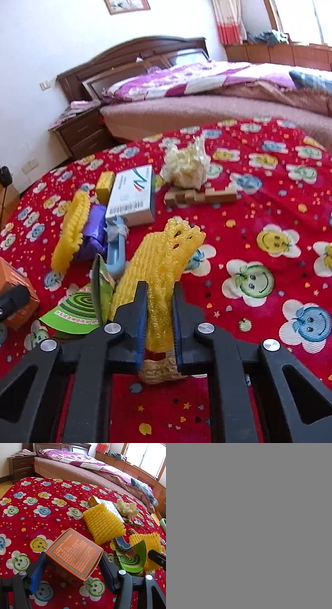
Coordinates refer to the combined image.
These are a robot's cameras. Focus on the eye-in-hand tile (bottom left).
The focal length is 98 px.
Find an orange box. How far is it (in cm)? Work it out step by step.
Location: (73, 554)
Endpoints: (53, 541), (93, 571)
Size in the image = √((93 − 53)² + (571 − 541)²) = 50 px
True size ≈ 5.0 cm
Depth = focal length × true size ÷ size in the image = 98 × 5.0 ÷ 50 = 9.8 cm
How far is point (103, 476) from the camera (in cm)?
94.6
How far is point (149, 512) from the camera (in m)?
0.77
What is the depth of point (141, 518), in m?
0.29
